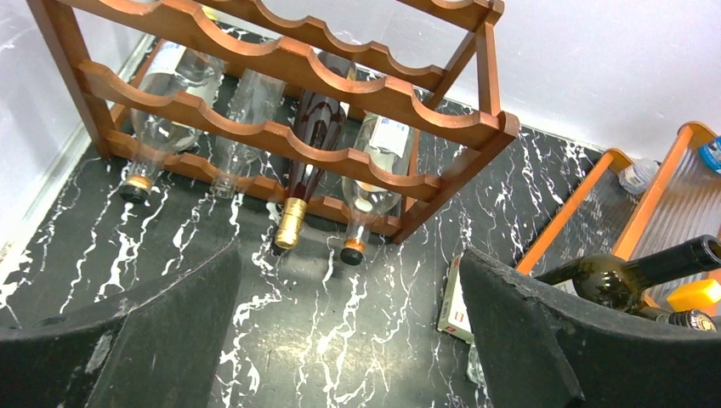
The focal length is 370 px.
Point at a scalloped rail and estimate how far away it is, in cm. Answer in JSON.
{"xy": [284, 59], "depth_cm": 31.2}
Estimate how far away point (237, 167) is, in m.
0.489
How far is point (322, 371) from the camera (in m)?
0.443
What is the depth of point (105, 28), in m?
0.510
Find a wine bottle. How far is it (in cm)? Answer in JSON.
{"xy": [321, 118], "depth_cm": 53.4}
